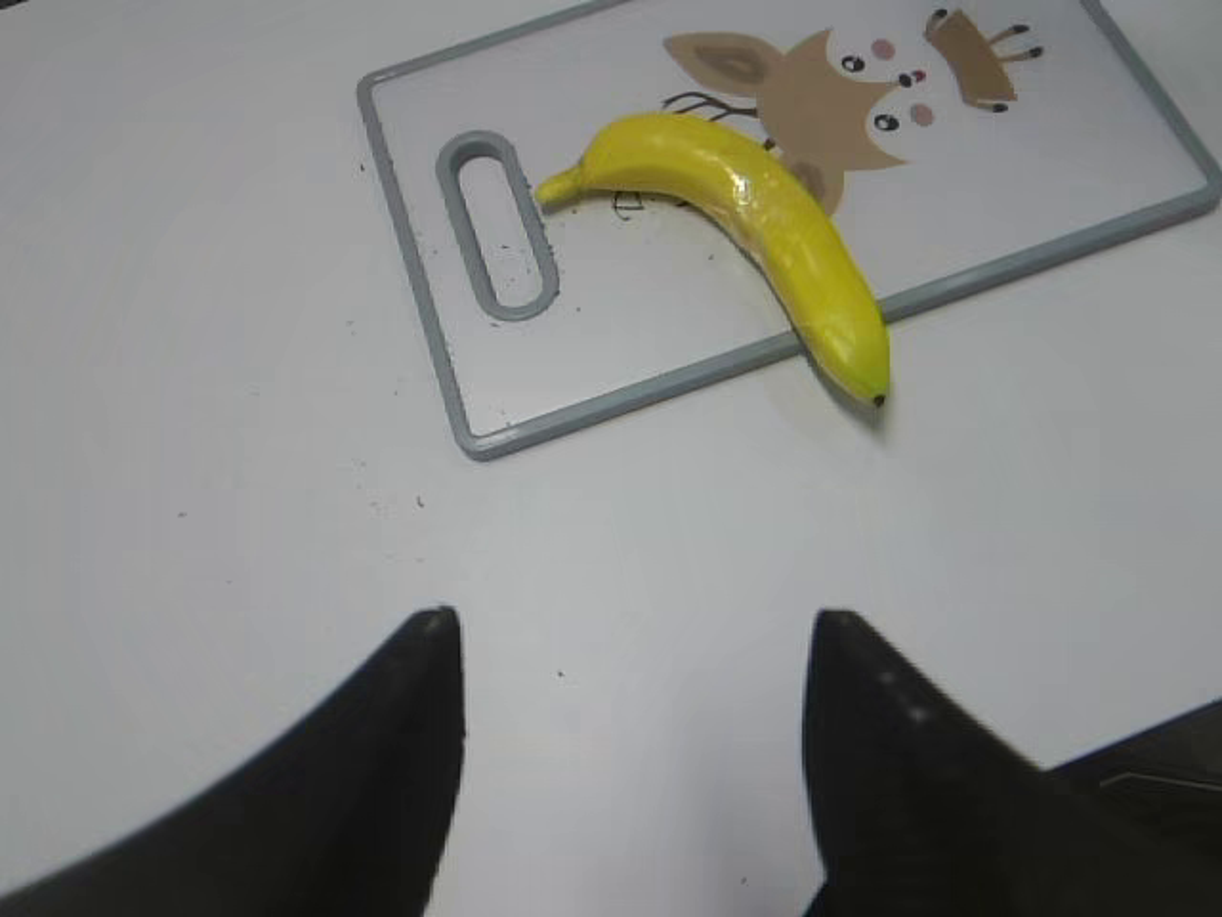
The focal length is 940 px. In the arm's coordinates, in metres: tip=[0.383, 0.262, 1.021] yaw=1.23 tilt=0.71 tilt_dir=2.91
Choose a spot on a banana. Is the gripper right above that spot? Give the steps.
Banana: at (690, 157)
Where the gripper would land: (681, 742)
Offset right in the picture ≈ 0.008 m
Offset up in the picture ≈ 0.251 m
Picture right, in the arm's axes = (cos(yaw), sin(yaw)) = (cos(1.23), sin(1.23)) = (0.334, 0.942)
Picture up, in the arm's axes = (-sin(yaw), cos(yaw)) = (-0.942, 0.334)
Move = offset right × picture right + offset up × picture up = 0.008 × (0.334, 0.942) + 0.251 × (-0.942, 0.334) = (-0.234, 0.091) m
New position = tip + move = (0.383, 0.262) + (-0.234, 0.091) = (0.149, 0.353) m
Length of the move = √((-0.234)² + 0.091²) = 0.251 m
Lined up (within 0.02 m)? 0.251 ≥ 0.02, so no
